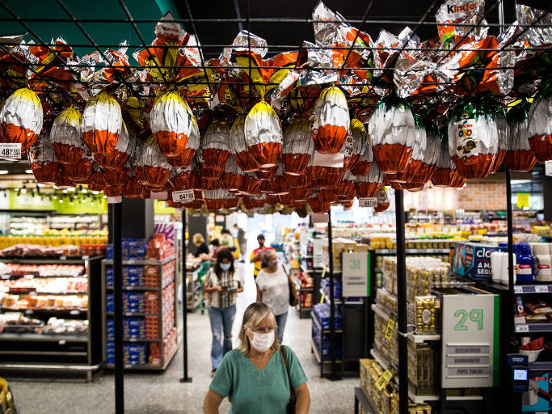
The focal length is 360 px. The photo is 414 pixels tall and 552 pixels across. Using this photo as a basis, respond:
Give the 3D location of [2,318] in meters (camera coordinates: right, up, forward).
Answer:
(-3.89, -1.58, 5.00)

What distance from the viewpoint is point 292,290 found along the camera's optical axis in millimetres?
4795

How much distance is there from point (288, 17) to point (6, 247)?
18.6 ft

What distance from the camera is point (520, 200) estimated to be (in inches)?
653

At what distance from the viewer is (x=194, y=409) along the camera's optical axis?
402cm

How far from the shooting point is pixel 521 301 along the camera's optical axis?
2.64 metres

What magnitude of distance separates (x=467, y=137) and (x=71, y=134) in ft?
4.70

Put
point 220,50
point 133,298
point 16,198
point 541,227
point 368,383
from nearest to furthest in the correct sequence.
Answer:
point 368,383, point 220,50, point 133,298, point 541,227, point 16,198

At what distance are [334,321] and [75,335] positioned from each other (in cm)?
360

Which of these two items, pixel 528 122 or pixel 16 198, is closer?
pixel 528 122

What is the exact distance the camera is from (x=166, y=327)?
5201mm

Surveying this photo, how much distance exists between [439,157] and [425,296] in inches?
56.5

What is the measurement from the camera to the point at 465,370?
2.48m

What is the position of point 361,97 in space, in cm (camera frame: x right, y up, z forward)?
(34, 43, 142)

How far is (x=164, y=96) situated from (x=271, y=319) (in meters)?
1.44

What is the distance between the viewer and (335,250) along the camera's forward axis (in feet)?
15.9

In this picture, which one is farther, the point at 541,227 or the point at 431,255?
the point at 541,227

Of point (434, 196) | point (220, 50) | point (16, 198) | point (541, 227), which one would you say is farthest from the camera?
point (16, 198)

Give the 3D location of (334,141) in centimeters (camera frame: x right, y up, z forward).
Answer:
(19, 21, 114)

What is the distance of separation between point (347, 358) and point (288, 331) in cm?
205

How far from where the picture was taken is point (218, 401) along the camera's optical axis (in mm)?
1988

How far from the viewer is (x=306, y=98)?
131 cm

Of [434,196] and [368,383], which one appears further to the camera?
[434,196]
